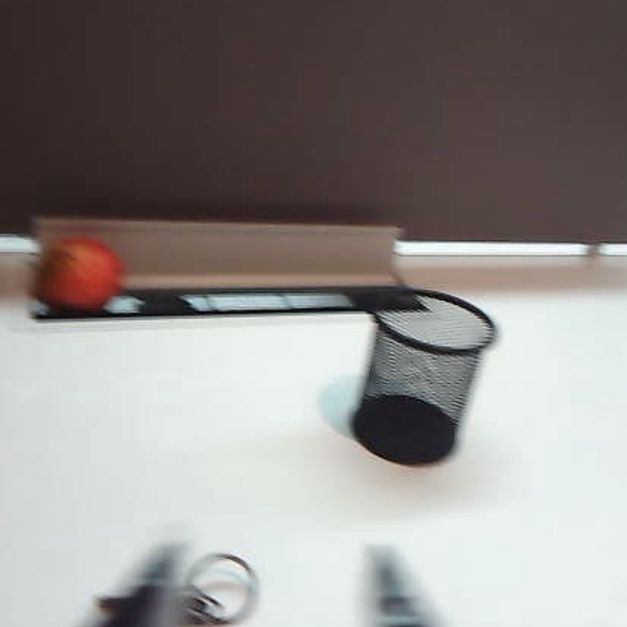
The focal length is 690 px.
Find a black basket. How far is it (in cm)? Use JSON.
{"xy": [430, 346], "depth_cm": 44.1}
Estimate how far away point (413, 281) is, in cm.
77.3
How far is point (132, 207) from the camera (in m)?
0.685
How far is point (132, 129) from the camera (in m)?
0.648
